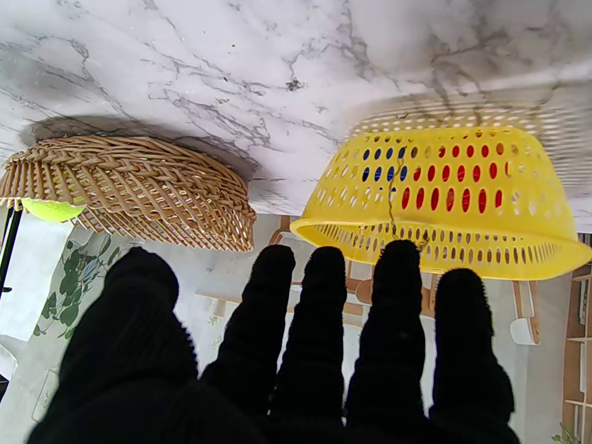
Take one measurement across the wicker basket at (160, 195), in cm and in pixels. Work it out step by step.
True span: about 24.5 cm
Edges: (5, 165), (248, 205)
Span in pixels = sqrt((248 - 5)^2 + (205 - 165)^2) = 246 px
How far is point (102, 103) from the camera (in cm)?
24.6
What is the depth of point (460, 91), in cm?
16.4
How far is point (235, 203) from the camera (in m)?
0.319
